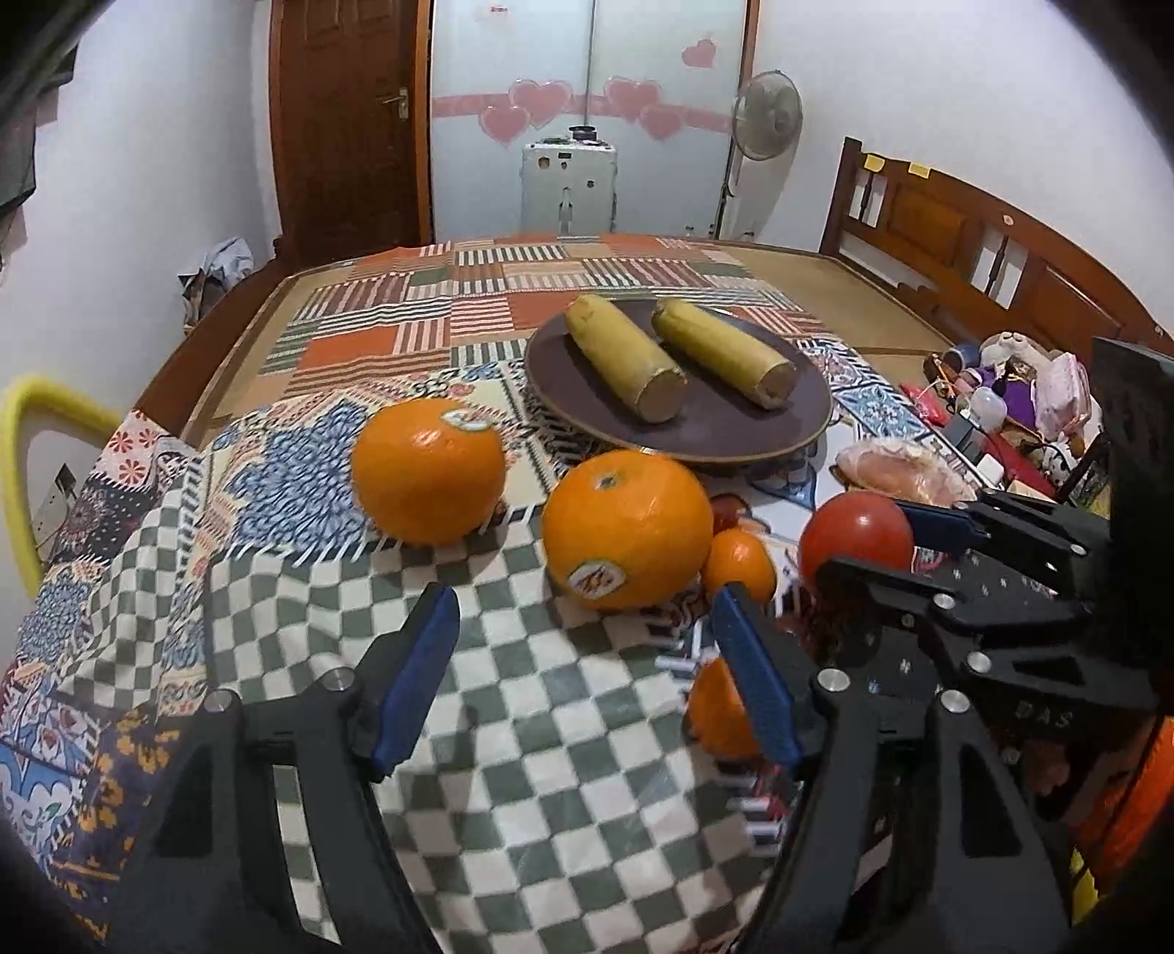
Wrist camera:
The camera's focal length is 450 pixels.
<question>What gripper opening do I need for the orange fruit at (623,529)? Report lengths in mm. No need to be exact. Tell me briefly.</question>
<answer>Close to 60 millimetres.</answer>
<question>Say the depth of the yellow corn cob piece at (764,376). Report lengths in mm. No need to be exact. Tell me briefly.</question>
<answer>Roughly 239 millimetres from the viewpoint.</answer>
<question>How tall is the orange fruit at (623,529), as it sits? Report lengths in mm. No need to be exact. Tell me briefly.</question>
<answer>Its top is 51 millimetres up.</answer>
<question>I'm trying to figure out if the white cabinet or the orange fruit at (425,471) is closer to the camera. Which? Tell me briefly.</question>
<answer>The orange fruit sits closer.</answer>
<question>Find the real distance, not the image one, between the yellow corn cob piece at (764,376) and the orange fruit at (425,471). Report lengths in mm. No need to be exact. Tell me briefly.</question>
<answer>Looks like 187 millimetres.</answer>
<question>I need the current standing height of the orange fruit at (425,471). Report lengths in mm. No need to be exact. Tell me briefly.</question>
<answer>It's 57 millimetres tall.</answer>
